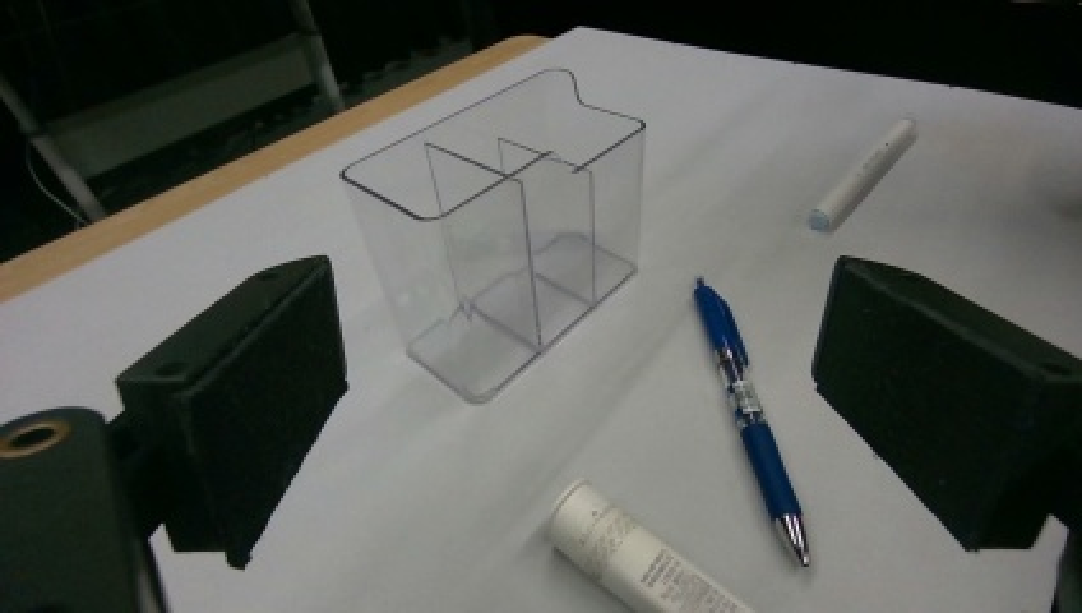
Query: To pick up the box at (503,284), how wide is it across in cm?
Result: 13.3
Query: Which of these is closer to the viewer: the white marker at (863,174) or the box at (503,284)?
Result: box
